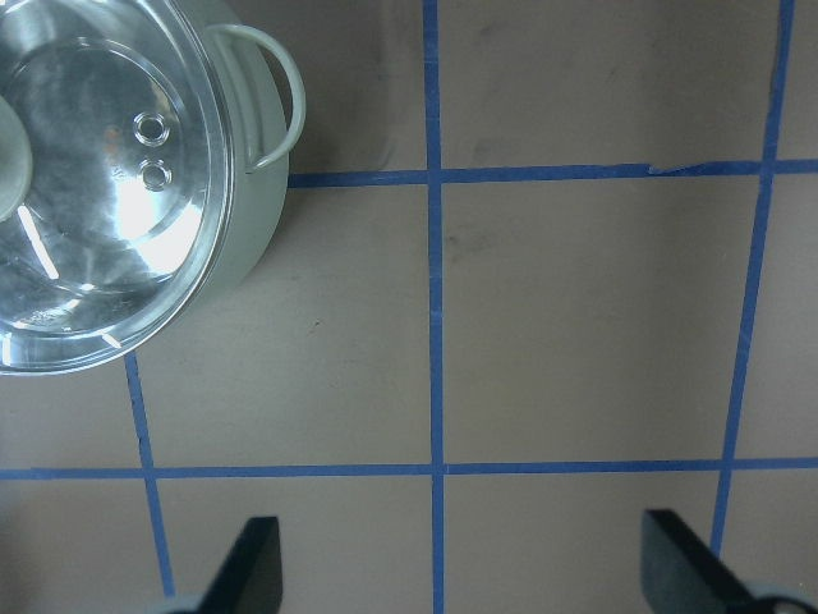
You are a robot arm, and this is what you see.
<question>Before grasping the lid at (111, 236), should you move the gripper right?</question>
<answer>No</answer>
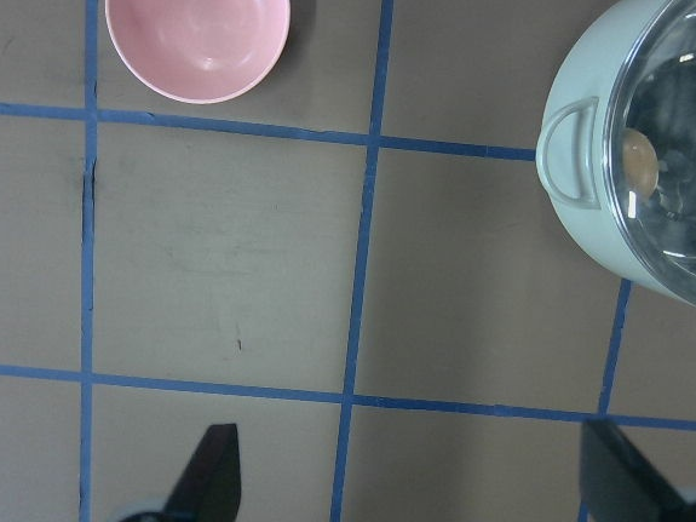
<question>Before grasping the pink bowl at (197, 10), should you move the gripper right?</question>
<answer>No</answer>
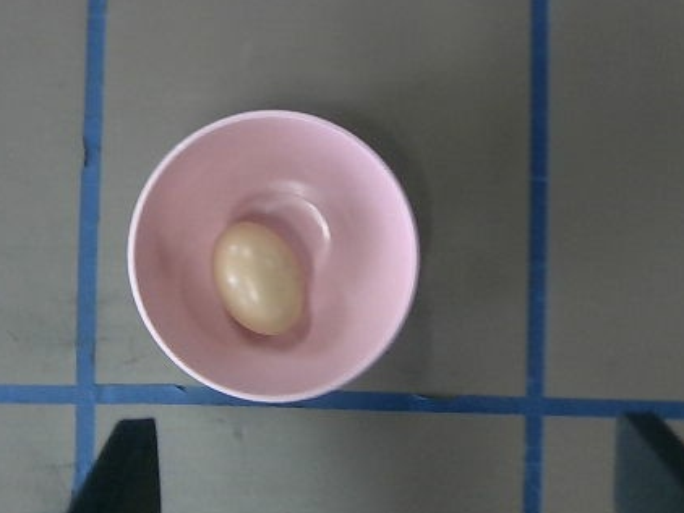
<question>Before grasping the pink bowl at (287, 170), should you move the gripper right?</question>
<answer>No</answer>
